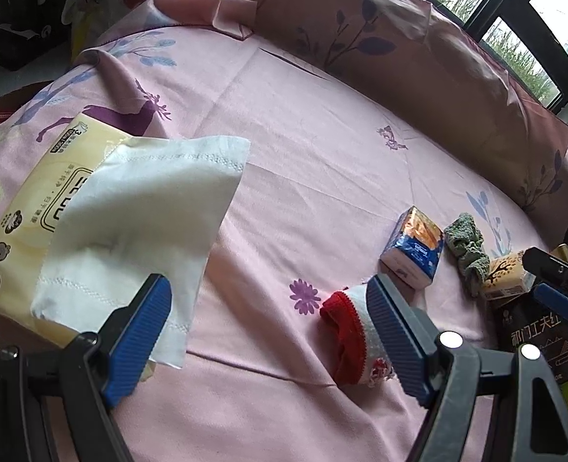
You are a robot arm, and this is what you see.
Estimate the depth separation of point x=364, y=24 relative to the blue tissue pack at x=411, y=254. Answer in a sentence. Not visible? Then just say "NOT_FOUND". The depth gap between the blue tissue pack at x=411, y=254 and the farther point x=364, y=24 is 17.0 centimetres.
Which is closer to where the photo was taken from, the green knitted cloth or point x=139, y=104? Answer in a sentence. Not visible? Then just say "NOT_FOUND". When the green knitted cloth and point x=139, y=104 are compared by distance to the camera, the closer is point x=139, y=104.
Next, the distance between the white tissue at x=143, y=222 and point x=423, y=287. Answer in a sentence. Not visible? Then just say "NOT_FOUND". The vector from the white tissue at x=143, y=222 to point x=423, y=287 has a length of 23.8 centimetres.
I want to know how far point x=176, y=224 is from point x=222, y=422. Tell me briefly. Point x=176, y=224 and point x=222, y=422 are 11.3 centimetres apart.
